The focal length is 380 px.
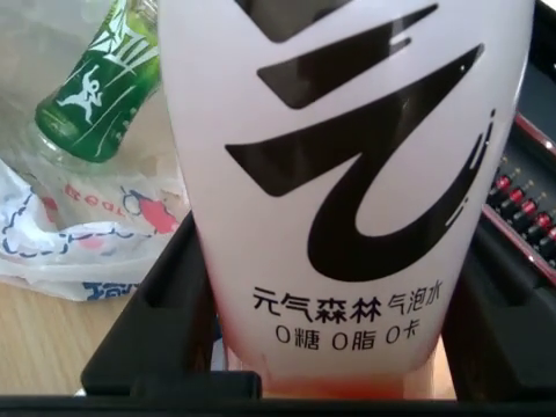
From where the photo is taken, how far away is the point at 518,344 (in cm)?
6.8

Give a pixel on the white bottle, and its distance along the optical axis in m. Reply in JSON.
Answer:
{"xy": [349, 184], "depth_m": 0.059}

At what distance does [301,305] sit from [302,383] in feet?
0.079

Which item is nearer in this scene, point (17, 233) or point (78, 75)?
point (17, 233)

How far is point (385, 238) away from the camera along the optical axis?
0.064 metres

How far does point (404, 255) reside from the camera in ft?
0.219

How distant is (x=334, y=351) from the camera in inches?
3.03

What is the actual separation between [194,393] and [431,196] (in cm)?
5.0

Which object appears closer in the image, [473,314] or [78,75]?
[473,314]

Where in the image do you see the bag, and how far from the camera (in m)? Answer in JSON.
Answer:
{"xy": [30, 220], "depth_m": 0.214}

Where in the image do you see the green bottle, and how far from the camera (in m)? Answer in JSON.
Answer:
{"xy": [100, 86], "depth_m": 0.303}

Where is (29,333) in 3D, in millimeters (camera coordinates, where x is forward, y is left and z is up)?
(209, 135, -68)

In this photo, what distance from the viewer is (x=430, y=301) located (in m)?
0.076

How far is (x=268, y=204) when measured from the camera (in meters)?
0.063

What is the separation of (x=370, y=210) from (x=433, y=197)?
1.1cm

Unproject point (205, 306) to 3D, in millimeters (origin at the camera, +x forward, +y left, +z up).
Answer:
(87, 16, -22)

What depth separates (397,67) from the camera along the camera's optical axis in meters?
0.051

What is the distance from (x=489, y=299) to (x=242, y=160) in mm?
61

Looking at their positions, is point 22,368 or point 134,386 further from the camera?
point 22,368

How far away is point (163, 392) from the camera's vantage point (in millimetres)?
61
